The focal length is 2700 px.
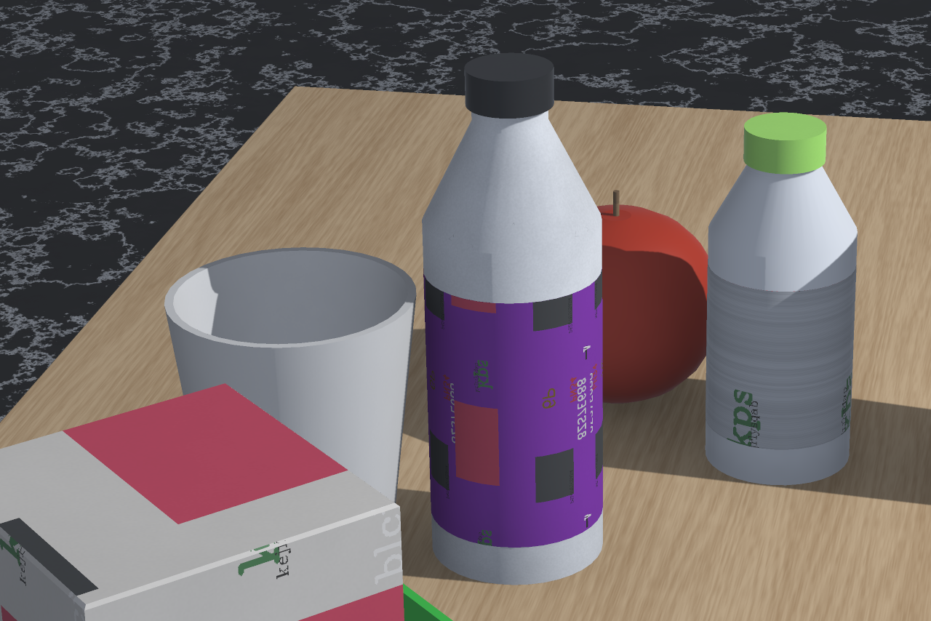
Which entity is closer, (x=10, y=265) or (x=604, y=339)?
(x=604, y=339)

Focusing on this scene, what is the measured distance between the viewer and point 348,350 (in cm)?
89.2

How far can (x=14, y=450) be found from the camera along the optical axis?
60.7cm

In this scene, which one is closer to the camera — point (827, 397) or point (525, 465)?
point (525, 465)

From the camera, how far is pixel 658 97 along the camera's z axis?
358.5cm

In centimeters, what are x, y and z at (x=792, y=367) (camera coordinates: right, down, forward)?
(12.1, 2.1, 99.7)

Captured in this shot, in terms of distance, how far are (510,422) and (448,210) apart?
0.251 ft

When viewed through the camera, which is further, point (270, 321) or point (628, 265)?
point (628, 265)

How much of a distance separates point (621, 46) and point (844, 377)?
2.798 m

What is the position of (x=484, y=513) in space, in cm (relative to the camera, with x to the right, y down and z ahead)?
(0.7, 7.1, 94.3)

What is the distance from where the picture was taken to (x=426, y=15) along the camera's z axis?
3935 millimetres

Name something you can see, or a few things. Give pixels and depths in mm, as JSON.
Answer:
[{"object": "bottle", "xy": [513, 339], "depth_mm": 914}]

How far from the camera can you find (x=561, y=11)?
3939 millimetres

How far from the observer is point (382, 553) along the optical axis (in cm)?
58.1

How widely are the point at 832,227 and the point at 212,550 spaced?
47.0 cm

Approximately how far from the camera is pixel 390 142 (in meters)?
1.368

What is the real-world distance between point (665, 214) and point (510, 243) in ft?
1.239

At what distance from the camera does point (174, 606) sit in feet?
1.819
